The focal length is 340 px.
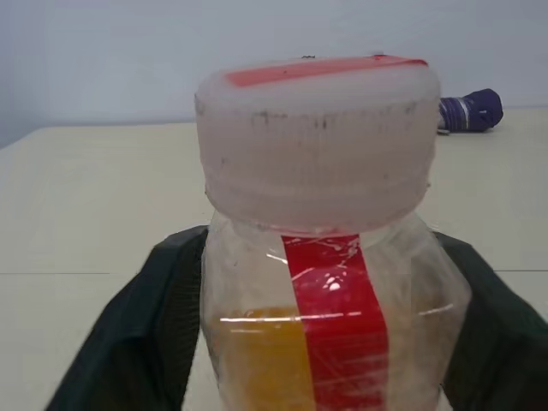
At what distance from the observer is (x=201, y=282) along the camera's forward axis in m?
0.07

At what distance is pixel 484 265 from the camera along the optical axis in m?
0.07

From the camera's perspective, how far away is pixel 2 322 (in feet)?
0.71

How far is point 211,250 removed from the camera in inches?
3.07

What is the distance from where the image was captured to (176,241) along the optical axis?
7.6 cm

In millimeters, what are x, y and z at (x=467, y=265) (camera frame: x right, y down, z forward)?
(41, 13, 71)

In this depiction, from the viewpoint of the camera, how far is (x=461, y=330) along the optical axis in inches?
2.67

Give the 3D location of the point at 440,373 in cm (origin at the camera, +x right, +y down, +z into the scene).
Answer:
(3.5, 3.6, 7.1)

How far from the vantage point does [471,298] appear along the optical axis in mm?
66

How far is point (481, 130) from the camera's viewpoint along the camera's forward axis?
1.474 feet

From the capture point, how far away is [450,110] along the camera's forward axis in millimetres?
440

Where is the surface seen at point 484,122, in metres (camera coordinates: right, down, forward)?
(0.275, -0.111, 0.439)
